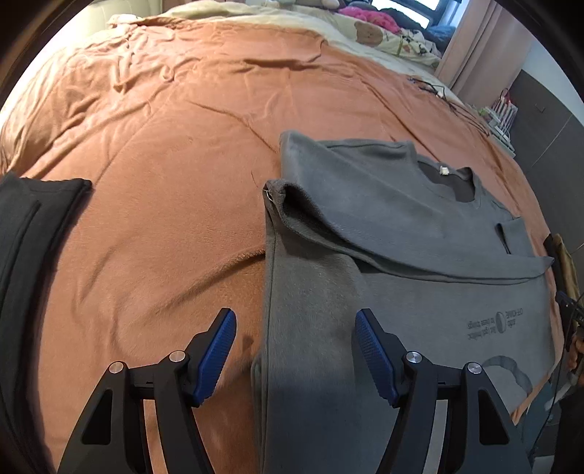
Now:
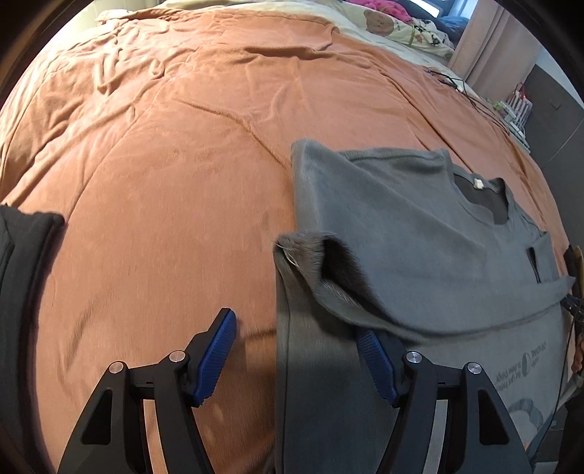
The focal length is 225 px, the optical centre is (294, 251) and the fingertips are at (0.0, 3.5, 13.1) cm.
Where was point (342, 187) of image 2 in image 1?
[317, 162]
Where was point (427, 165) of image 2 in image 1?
[391, 151]
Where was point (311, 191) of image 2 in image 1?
[293, 163]
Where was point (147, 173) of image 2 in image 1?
[167, 153]
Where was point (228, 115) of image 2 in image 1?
[231, 114]
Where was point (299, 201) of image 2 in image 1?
[284, 170]
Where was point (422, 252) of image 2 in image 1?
[382, 211]
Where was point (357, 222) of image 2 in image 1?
[328, 186]
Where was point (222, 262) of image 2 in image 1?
[228, 210]
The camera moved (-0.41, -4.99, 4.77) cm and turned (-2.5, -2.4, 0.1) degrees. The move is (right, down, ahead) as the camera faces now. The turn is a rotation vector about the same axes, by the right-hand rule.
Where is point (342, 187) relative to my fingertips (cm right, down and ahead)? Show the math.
Match in image 1: (317, 162)
Lens distortion: too large to triangulate
Depth by eye ~ 16.1 cm
Right of the camera ~ 3.6 cm
Down from the camera ~ -4.8 cm
Offset = (right, down, depth) - fingertips = (3.6, -4.8, 16.1) - (0.0, 3.5, 13.1) = (3.6, -8.3, 3.0) cm
Would closing now pinch that exact spot? no
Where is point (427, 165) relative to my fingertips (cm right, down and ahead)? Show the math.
Match in image 1: (391, 151)
Lens distortion: large, but it mostly cancels out here
Corrected for the turn = (391, 151) rotated by (2.5, 2.4, -0.1) degrees = (404, 137)
Shift in y = 137 - 165 = -28 px
Pixels from centre = 137 - 251 = -114 px
Depth = (focal length * move down - pixels from centre * move ahead) / shift = (225 * (-4.99) - (-114) * 4.77) / (-28) = (-1122.75 - (-543.78)) / (-28) = -578.97 / (-28) = 20.7 cm
Right of the camera ~ 15.1 cm
Down from the camera ~ -9.7 cm
Offset = (right, down, depth) - fingertips = (15.1, -9.7, 20.7) - (0.0, 3.5, 13.1) = (15.1, -13.2, 7.6) cm
Would closing now pinch that exact spot? no
